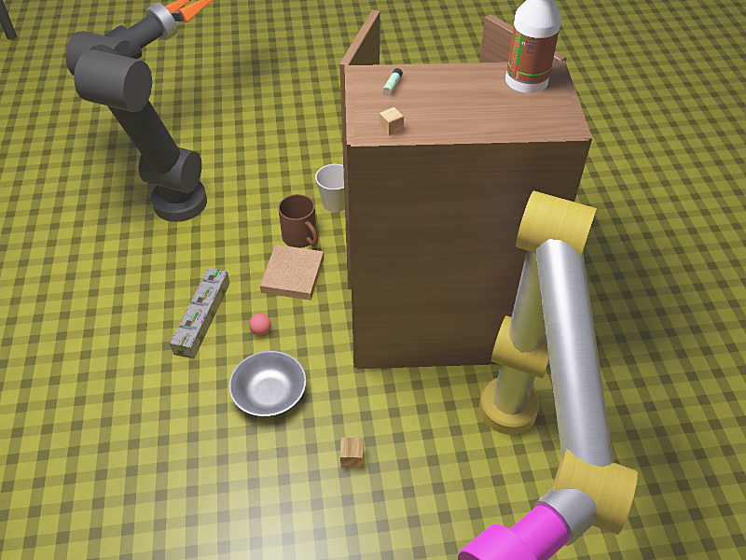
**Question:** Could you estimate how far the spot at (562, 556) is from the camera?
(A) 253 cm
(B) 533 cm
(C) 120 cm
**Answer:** (C)

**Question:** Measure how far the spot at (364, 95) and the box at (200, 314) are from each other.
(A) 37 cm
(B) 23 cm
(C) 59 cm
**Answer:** (C)

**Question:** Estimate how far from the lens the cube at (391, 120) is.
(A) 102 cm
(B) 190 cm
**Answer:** (A)

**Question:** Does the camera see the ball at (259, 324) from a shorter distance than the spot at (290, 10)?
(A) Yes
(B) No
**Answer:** (A)

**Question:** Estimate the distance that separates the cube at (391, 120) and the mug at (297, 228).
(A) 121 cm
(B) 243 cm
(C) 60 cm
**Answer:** (C)

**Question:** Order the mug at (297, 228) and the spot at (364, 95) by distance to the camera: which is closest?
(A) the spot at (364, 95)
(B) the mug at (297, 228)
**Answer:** (A)

